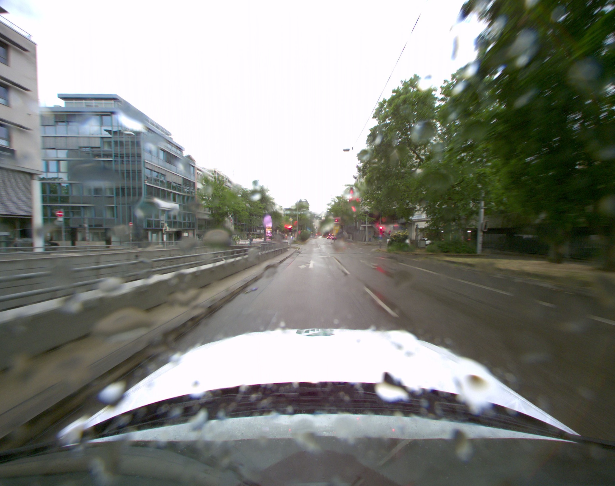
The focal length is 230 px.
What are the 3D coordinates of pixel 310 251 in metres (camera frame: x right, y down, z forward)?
(-0.13, 1.19, 27.62)

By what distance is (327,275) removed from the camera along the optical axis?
32.8 feet

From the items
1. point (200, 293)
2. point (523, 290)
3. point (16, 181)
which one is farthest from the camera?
point (16, 181)

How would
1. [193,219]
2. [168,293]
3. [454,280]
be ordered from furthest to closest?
[193,219] > [454,280] > [168,293]

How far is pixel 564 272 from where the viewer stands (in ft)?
26.6

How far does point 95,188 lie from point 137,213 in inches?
449

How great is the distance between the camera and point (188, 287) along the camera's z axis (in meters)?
6.01

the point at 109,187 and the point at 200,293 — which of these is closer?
the point at 200,293

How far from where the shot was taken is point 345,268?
41.2ft

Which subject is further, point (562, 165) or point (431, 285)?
point (562, 165)

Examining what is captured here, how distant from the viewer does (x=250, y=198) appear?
60975mm

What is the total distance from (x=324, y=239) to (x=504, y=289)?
2084 inches

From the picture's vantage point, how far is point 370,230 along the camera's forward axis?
214 feet

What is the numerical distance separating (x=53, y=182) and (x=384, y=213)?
4563 centimetres

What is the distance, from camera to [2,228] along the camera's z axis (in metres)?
19.4

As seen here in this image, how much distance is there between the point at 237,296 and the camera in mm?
6626

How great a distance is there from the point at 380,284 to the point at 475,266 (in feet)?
22.1

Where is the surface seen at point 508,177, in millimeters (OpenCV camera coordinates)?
(8729, -2808, 10224)

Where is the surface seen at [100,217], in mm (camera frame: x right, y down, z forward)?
(-31872, -3674, 34717)

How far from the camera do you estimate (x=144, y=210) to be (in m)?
31.8

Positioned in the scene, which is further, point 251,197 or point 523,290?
point 251,197

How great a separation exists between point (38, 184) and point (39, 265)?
53.5 ft

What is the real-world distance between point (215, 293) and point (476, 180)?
18999mm
